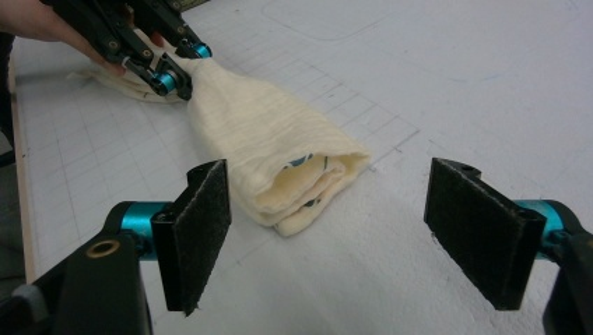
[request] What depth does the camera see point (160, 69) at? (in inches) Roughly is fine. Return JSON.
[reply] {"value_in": 9}
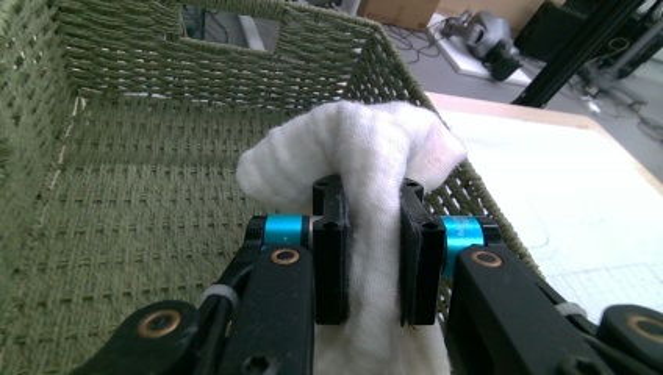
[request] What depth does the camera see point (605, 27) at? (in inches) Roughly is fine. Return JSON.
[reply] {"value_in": 46}
